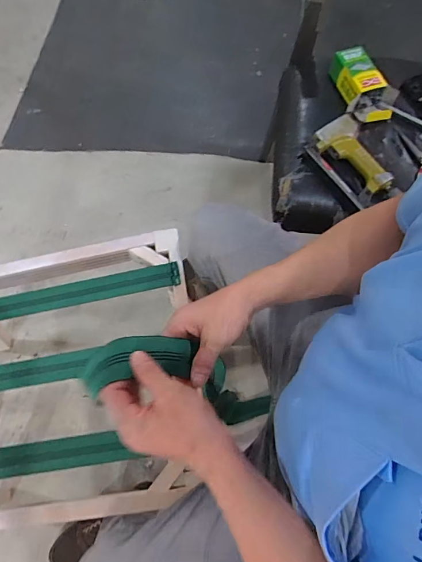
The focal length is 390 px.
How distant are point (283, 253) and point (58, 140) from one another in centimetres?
107.9

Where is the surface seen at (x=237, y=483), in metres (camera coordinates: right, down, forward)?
(0.024, 0.185, 0.360)

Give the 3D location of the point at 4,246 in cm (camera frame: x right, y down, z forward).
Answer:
(-63.5, -10.7, 121.3)

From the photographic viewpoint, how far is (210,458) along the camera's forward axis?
0.36m

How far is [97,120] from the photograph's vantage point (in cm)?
142.6

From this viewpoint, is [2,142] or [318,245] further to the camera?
[2,142]

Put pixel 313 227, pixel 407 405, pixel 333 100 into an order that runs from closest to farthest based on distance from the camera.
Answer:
pixel 407 405 < pixel 313 227 < pixel 333 100

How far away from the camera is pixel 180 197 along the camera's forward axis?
4.214 ft

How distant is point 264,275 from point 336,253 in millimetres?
92

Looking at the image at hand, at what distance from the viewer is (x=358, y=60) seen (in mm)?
825

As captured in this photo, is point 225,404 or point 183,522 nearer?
point 183,522

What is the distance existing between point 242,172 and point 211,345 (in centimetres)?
92.4

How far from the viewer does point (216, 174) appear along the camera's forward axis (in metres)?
1.28

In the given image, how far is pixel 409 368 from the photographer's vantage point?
266mm

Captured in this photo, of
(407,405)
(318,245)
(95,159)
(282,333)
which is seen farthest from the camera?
(95,159)

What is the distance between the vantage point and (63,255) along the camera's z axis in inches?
29.03

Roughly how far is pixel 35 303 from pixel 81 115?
3.343 ft

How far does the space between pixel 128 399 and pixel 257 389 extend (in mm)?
729

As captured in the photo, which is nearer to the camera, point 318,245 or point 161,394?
point 161,394

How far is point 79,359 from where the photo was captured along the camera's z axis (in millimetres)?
668

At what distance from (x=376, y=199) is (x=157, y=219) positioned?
27.63 inches

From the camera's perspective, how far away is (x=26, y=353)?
109.5 centimetres

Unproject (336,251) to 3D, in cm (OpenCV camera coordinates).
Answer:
(15.3, -3.5, 48.1)
